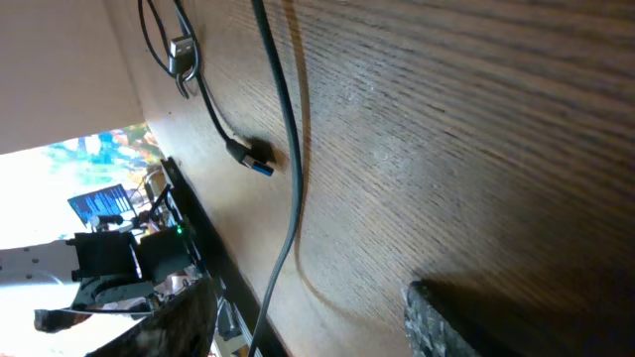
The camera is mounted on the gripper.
The end effector reaches the plug located at 241,153 with its fingertips after moving 0.04 m to the left, 0.01 m up and 0.09 m forward.
